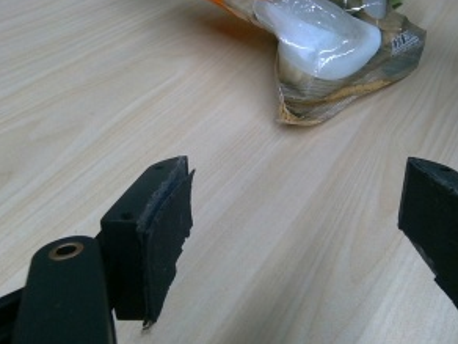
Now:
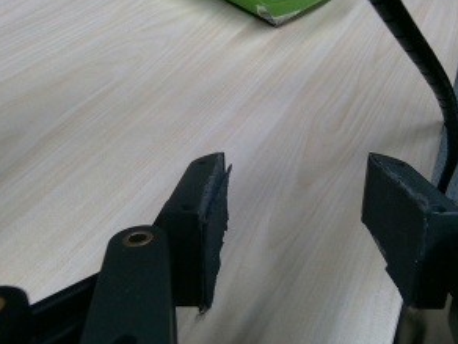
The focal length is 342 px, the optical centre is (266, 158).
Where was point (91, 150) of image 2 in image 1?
[155, 150]
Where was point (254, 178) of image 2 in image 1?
[331, 199]
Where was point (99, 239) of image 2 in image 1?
hidden
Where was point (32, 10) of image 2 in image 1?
out of view
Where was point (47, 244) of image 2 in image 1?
hidden
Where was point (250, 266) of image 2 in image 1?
[331, 302]
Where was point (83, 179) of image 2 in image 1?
hidden
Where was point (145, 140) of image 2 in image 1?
[211, 145]
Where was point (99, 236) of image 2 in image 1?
hidden
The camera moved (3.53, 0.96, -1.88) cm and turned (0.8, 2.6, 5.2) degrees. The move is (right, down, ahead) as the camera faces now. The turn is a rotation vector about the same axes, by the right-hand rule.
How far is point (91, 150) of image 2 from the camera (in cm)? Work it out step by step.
In image 1: (155, 150)
Lens distortion: small
Corrected for the turn = (155, 150) rotated by (-0.8, -2.6, -5.2) degrees = (138, 166)
Parallax in x = 138 − 91 = 47 px
Pixels from centre = 138 − 266 = -128 px
Depth = (focal length × move right − pixels from centre × move ahead) ÷ parallax = (342 × 3.53 − (-128) × (-1.88)) ÷ 47 = (1207.26 − 240.64) ÷ 47 = 966.62 ÷ 47 = 20.6 cm
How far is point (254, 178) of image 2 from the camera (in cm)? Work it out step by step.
In image 1: (331, 199)
Lens distortion: small
Corrected for the turn = (331, 199) rotated by (-0.8, -2.6, -5.2) degrees = (319, 198)
Parallax in x = 319 − 254 = 65 px
Pixels from centre = 319 − 266 = 53 px
Depth = (focal length × move right − pixels from centre × move ahead) ÷ parallax = (342 × 3.53 − 53 × (-1.88)) ÷ 65 = (1207.26 − (-99.64)) ÷ 65 = 1306.9 ÷ 65 = 20.1 cm
